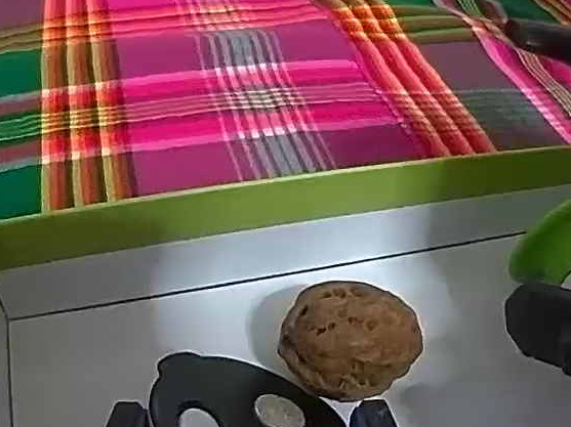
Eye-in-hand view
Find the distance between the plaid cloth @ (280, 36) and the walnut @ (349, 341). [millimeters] Around 169 millimeters, point to point.
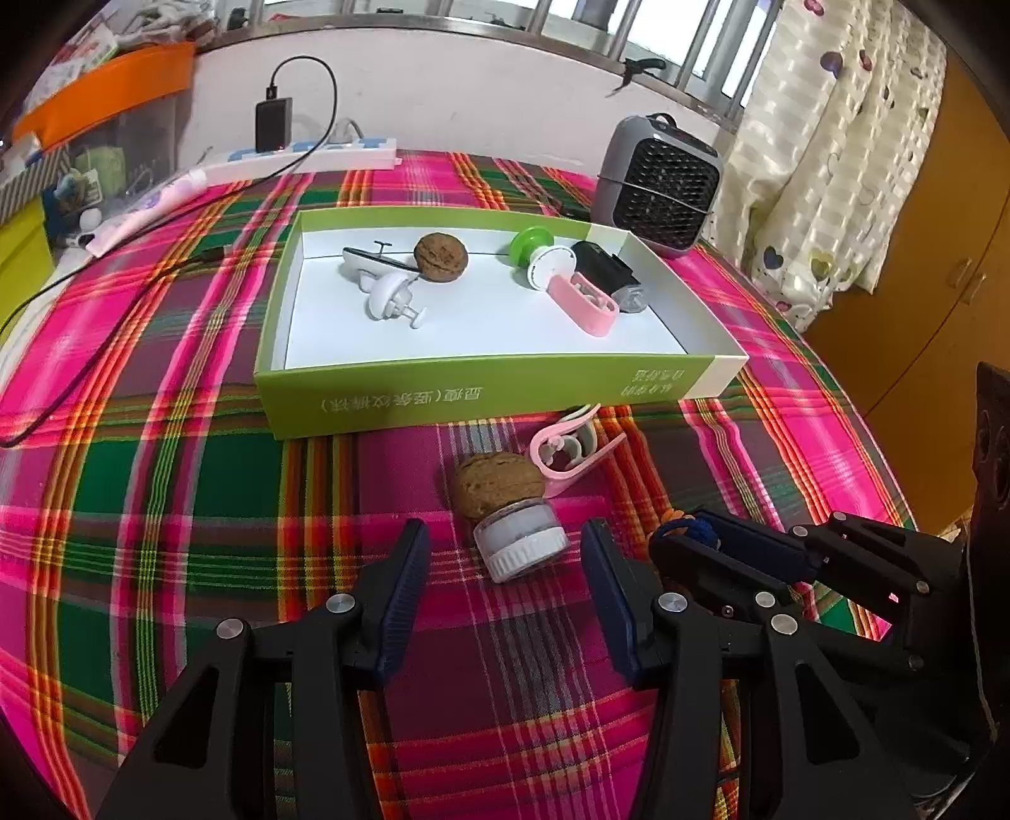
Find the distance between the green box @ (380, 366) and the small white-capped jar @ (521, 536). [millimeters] Around 69 millimeters, point to point.
